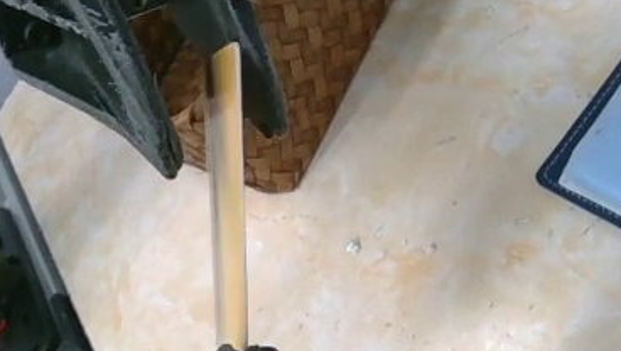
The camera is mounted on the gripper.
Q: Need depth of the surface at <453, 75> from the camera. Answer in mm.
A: Estimated at 362 mm.
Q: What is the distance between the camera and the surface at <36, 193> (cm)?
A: About 61.0 cm.
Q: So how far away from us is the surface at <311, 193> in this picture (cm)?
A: Depth: 39.0 cm.
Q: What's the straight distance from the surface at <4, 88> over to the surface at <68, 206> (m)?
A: The distance is about 0.298 m.
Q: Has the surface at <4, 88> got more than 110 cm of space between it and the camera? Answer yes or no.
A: no
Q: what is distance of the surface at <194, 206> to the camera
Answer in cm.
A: Close to 45.2 cm.
